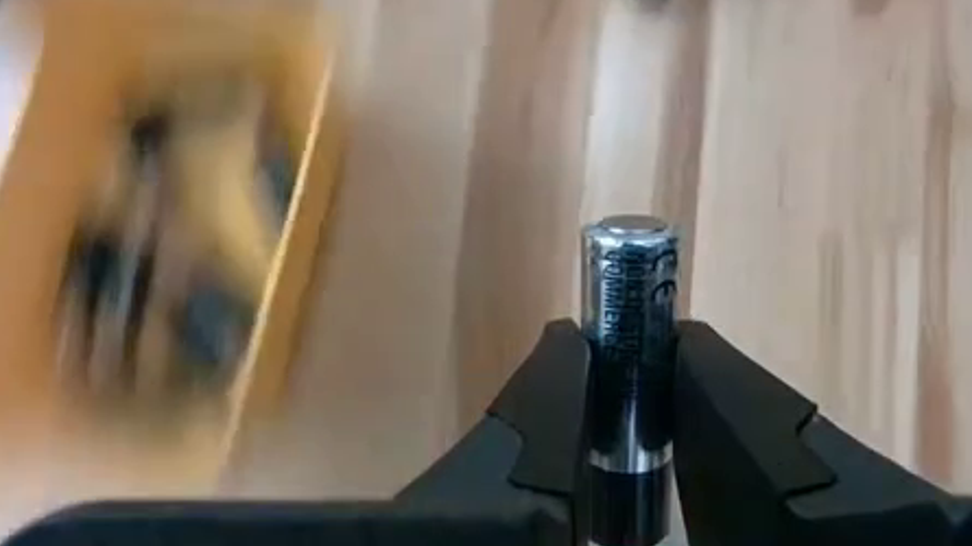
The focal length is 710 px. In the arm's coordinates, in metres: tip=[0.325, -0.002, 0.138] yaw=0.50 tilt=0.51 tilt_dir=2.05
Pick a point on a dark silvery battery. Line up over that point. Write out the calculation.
Dark silvery battery: at (630, 309)
Spot straight below the gripper: (638, 359)
Offset right in the image ≈ -0.003 m
Offset up in the image ≈ 0.007 m
Image right, in the arm's axes = (cos(yaw), sin(yaw)) = (cos(0.50), sin(0.50)) = (0.878, 0.479)
Image up, in the arm's axes = (-sin(yaw), cos(yaw)) = (-0.479, 0.878)
Move = offset right × image right + offset up × image up = -0.003 × (0.878, 0.479) + 0.007 × (-0.479, 0.878) = (-0.006, 0.005) m
New position = tip + move = (0.325, -0.002) + (-0.006, 0.005) = (0.319, 0.003) m
Length of the move = √((-0.006)² + 0.005²) = 0.008 m
Already lined up (within 0.02 m)? 0.008 < 0.02, so yes
